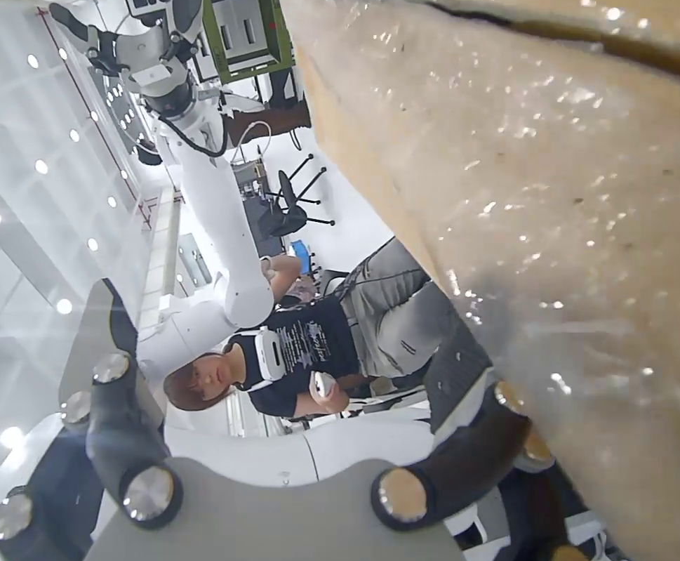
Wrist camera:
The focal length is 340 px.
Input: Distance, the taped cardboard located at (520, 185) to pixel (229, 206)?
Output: Approximately 19.2 in
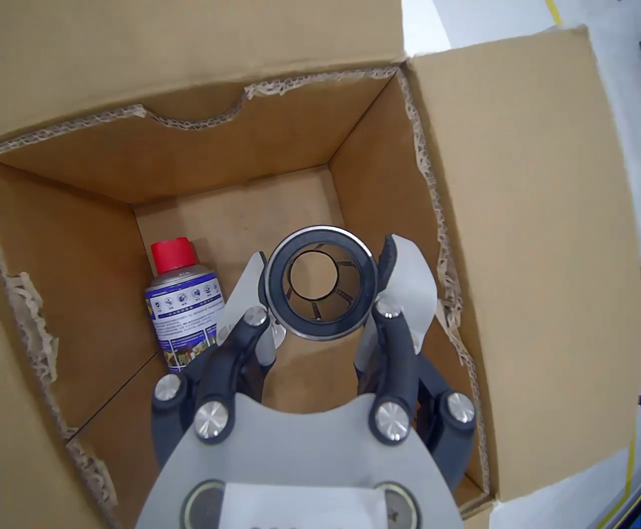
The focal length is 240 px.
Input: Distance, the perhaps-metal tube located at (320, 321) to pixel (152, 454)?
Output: Approximately 6.8 in
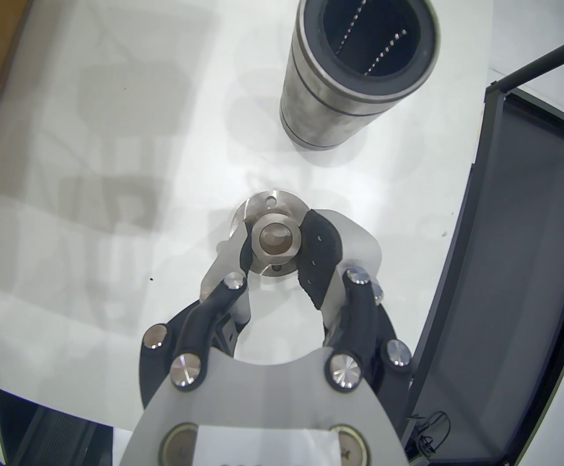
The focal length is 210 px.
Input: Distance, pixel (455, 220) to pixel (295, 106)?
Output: Approximately 5.5 in
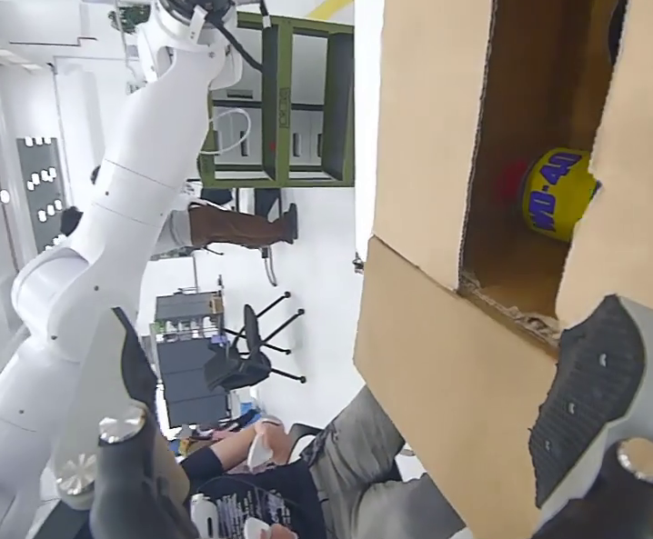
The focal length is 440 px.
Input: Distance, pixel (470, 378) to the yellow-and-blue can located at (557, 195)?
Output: Approximately 5.4 in
